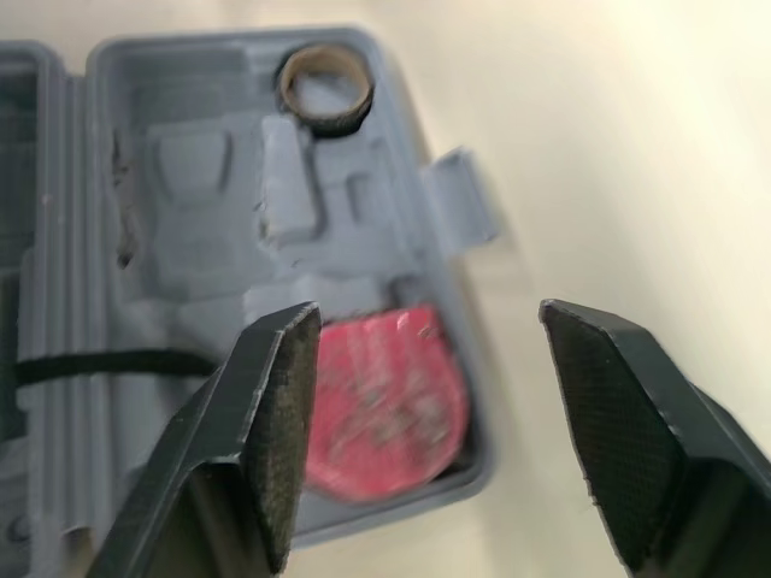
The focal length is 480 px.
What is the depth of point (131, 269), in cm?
16.2
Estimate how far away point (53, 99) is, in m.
0.176
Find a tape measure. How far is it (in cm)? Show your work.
Position in the image: (387, 403)
Endpoints: (380, 497), (401, 309)
Span in pixels = √((401 - 380)² + (497 - 309)²) = 189 px
Real span ≈ 6.0 cm
Distance from the camera = focal length · real span / span in pixels = 480 · 6.0 / 189 = 15.2 cm
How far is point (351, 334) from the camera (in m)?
0.159
